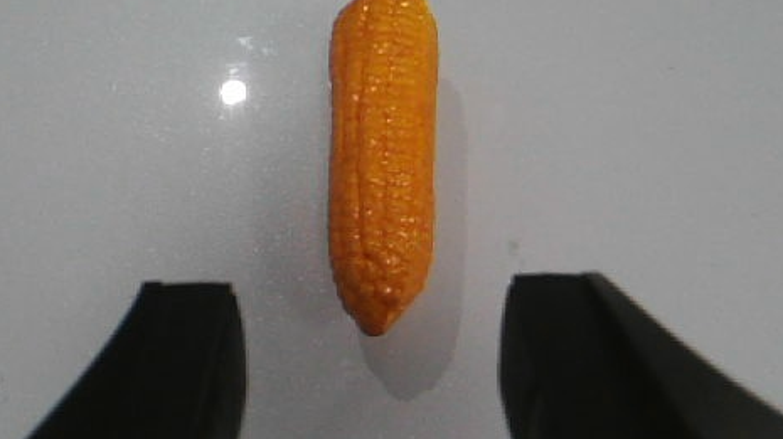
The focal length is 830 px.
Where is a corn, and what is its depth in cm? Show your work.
Pixel: (384, 41)
Edges: (331, 161), (434, 162)
Size in the image = √((434 − 331)² + (162 − 161)²) = 103 px
Real size ≈ 3.8 cm
Distance = focal length × real size / size in the image = 830 × 3.8 / 103 = 30.6 cm
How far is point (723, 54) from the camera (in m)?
0.354
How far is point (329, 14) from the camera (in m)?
0.379
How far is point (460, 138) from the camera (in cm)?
34.4
